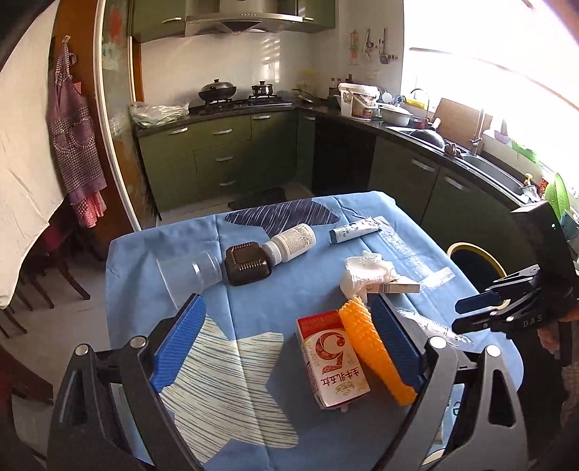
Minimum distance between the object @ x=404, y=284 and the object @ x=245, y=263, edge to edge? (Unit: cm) around 14.4 cm
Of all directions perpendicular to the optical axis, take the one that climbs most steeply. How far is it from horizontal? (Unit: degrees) around 51 degrees
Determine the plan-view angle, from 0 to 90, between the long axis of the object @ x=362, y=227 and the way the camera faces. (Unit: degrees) around 65 degrees
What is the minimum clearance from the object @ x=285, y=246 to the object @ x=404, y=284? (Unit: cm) around 12.1 cm
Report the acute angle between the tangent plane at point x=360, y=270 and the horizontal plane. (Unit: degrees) around 8 degrees
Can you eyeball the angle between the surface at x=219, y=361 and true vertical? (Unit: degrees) around 90 degrees
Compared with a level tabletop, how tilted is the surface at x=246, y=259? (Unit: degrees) around 6 degrees
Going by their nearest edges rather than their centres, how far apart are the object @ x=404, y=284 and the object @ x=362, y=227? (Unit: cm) around 12.9 cm
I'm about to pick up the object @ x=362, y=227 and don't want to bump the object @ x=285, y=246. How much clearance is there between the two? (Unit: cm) around 4.1 cm
